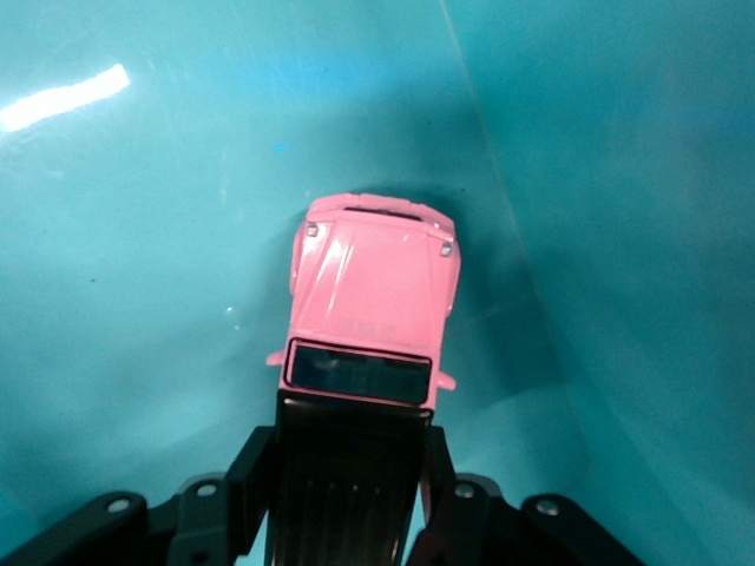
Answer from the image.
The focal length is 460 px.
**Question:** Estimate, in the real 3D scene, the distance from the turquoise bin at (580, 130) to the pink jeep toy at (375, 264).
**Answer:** About 6.6 cm.

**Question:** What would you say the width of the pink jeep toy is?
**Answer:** About 4.9 cm.

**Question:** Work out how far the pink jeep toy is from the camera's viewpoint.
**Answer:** About 13.6 cm.

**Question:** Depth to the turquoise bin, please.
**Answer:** About 11.6 cm.

